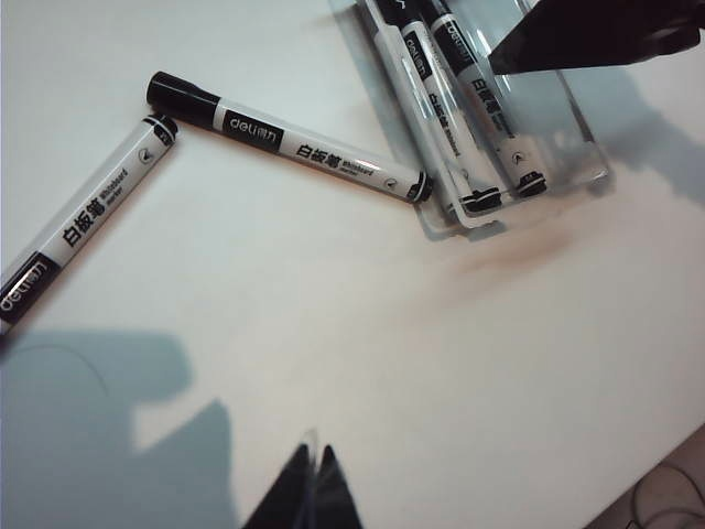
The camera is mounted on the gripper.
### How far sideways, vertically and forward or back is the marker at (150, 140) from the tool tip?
Left by 86 millimetres, up by 20 millimetres, forward by 156 millimetres

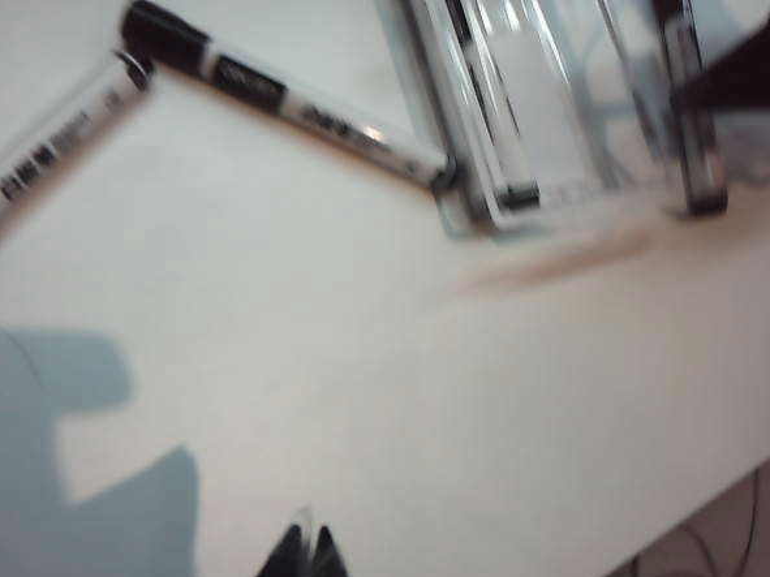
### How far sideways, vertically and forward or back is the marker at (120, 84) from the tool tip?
Left by 78 millimetres, up by 49 millimetres, forward by 157 millimetres

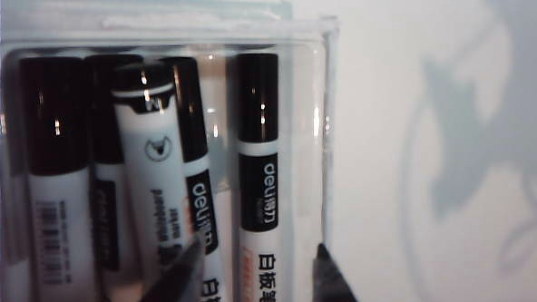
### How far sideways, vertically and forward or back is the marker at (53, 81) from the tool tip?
Left by 55 millimetres, up by 30 millimetres, forward by 31 millimetres

